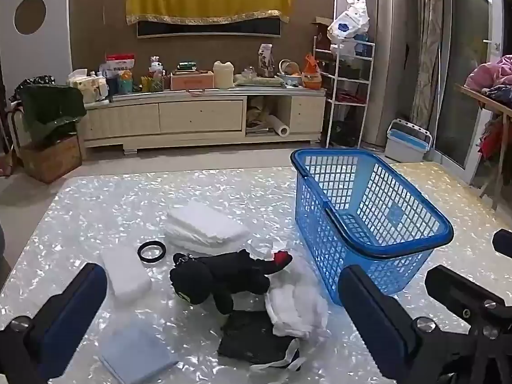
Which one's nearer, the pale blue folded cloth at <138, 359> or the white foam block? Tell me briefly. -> Looks like the pale blue folded cloth.
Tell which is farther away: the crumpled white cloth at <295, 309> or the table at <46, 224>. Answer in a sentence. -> The table, it's more distant.
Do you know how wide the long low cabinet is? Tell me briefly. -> 35.0 cm wide.
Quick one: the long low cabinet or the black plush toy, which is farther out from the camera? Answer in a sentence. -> The long low cabinet is more distant.
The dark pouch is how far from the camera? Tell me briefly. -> About 29.0 cm from the camera.
